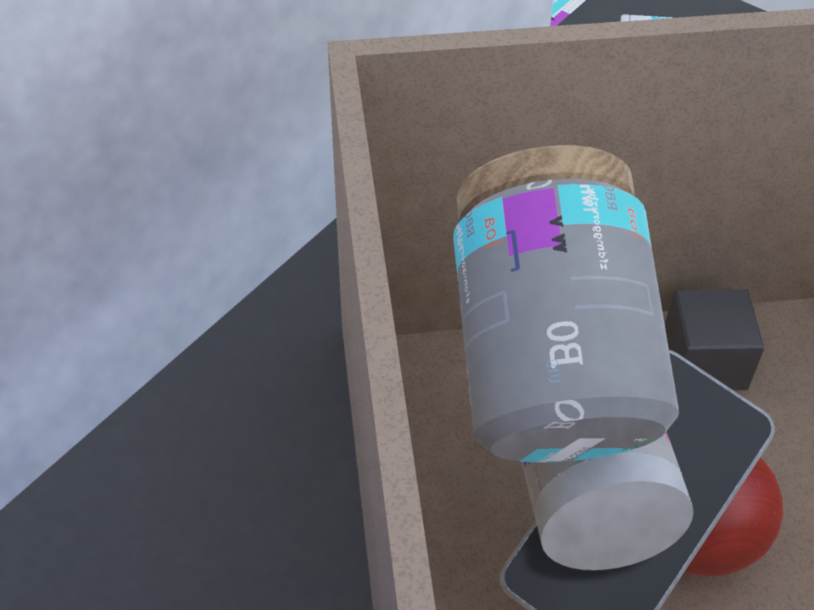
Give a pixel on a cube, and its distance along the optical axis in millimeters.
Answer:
(716, 334), 680 millimeters

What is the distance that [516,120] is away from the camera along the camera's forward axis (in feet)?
2.00

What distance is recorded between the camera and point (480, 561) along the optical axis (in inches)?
25.06

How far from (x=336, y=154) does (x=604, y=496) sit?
21.2 centimetres

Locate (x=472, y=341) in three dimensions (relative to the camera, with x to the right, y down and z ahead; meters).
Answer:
(0.026, 0.014, 0.468)

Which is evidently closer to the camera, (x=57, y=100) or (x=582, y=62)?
(x=582, y=62)

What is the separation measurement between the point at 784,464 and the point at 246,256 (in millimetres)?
416

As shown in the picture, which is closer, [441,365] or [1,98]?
[1,98]

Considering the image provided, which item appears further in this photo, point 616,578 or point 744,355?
point 744,355

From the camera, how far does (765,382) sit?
0.71 meters

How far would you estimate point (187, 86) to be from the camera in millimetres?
736

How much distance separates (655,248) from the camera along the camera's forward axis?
70.0 centimetres

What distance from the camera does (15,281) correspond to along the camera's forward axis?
27.46 inches

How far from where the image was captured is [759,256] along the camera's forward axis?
28.22 inches

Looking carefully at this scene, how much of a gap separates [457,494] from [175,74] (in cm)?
30.2

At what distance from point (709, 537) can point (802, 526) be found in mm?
97

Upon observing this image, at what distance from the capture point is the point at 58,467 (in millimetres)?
675

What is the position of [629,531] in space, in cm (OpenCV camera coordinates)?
(9.7, 9.8, 51.8)
